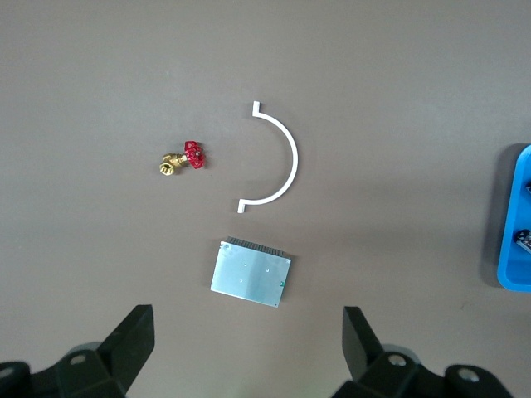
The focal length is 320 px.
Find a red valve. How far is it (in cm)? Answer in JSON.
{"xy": [194, 153], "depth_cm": 55.1}
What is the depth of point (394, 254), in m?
0.602
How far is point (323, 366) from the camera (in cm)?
65.0
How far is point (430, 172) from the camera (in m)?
0.572
